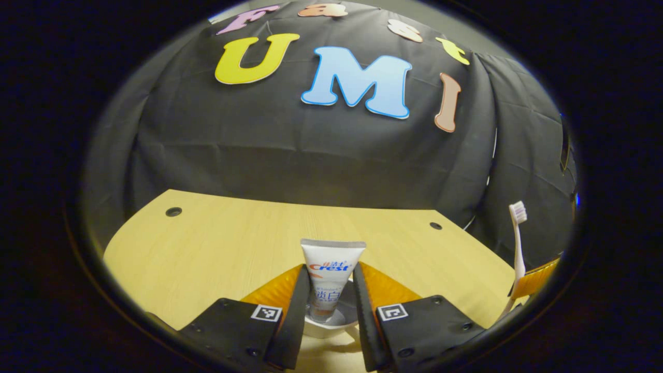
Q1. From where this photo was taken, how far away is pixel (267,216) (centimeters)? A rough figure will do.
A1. 44 cm

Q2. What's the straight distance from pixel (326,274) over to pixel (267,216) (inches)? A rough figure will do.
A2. 15 in

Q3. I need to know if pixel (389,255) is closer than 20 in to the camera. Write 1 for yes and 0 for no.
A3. 1

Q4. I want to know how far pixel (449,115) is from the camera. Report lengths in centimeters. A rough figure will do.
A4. 49 cm

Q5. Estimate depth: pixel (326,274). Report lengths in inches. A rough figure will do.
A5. 4 in

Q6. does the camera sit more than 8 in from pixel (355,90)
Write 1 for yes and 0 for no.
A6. 1

